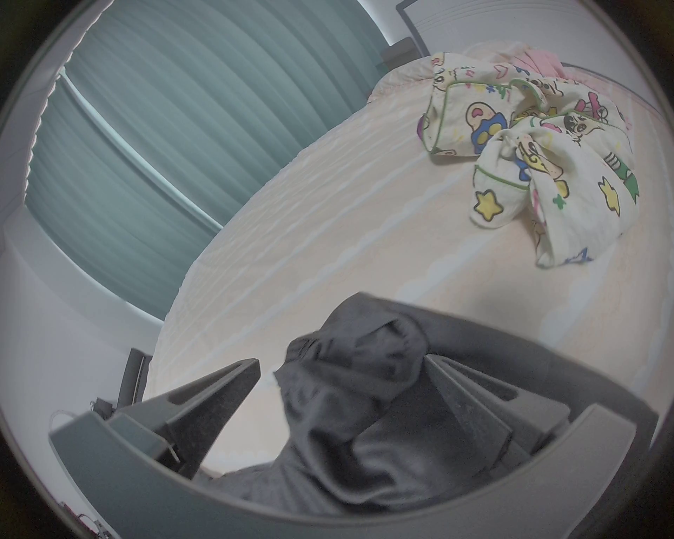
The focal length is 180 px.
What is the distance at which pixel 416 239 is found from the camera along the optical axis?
147 mm

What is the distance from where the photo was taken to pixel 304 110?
92.2 cm

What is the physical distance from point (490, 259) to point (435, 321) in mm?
60

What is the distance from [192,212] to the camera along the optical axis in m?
1.098

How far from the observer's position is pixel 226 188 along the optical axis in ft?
3.617

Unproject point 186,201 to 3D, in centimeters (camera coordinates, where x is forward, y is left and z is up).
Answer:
(103.1, 108.1, 49.0)

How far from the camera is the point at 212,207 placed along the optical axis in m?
1.151

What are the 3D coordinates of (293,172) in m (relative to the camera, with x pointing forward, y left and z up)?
(0.605, 0.155, 0.353)

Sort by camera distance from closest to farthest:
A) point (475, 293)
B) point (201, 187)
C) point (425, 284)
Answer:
point (475, 293) < point (425, 284) < point (201, 187)

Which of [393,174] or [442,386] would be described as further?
[393,174]

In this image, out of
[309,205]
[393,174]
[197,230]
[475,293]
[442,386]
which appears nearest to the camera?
[442,386]

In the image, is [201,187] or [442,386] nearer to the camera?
[442,386]

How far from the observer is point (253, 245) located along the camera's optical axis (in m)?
0.392

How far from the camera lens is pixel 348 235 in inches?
8.11

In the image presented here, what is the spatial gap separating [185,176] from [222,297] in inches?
48.01

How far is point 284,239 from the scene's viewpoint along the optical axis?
0.303 metres

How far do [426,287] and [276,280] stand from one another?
19.2 centimetres

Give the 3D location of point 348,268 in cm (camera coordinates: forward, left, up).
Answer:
(17.7, -1.2, 0.1)

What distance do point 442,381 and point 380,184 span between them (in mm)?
231

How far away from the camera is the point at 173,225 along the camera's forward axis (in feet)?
3.639

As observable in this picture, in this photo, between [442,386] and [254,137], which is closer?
[442,386]

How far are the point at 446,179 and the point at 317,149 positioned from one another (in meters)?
0.611

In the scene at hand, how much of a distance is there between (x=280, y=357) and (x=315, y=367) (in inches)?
2.72
